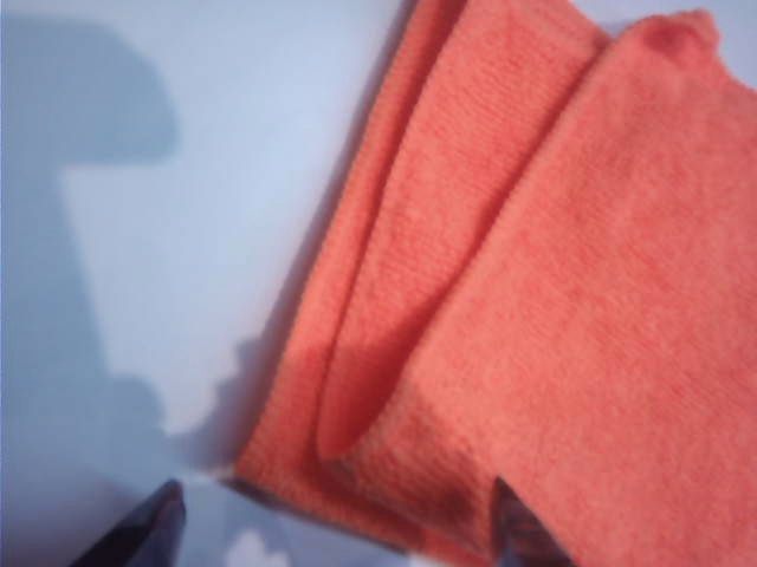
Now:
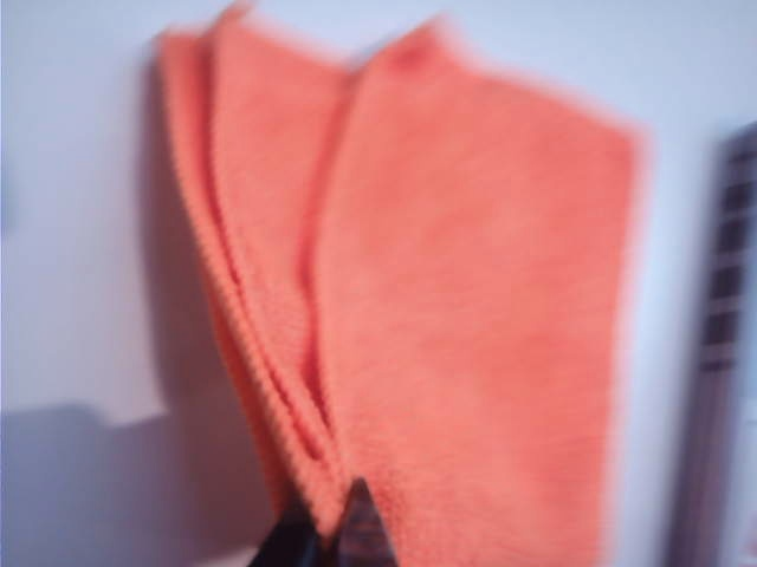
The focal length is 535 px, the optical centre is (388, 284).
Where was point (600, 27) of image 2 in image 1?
out of view
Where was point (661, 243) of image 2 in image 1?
out of view
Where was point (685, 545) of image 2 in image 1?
out of view
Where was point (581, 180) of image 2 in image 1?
out of view
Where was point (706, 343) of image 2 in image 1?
out of view
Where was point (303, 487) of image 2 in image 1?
moved
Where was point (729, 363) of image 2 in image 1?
out of view
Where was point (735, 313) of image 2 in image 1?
out of view
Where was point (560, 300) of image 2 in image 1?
out of view
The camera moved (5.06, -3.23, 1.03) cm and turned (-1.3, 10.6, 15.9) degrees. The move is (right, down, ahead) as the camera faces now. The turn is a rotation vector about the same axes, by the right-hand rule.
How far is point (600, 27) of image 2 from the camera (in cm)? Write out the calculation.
Same point in image 1: out of view, so can't triangulate
Depth by eye ~ 22.7 cm
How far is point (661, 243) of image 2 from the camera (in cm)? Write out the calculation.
Same point in image 1: out of view, so can't triangulate
Depth by eye ~ 23.5 cm
